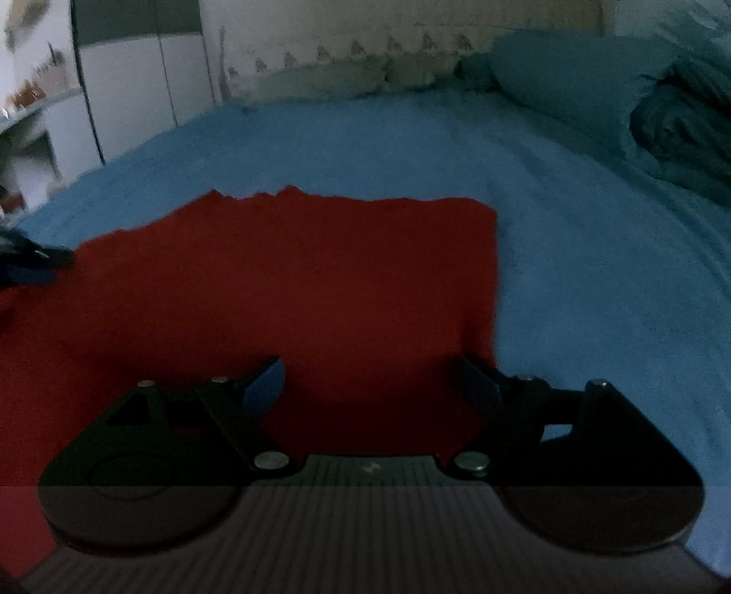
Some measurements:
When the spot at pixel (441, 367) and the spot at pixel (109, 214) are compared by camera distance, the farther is the spot at pixel (109, 214).
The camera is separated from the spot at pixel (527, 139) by 47.5 centimetres.
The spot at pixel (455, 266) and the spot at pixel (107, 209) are 56.0 centimetres apart.
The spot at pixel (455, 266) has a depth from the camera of 19.0 centimetres.
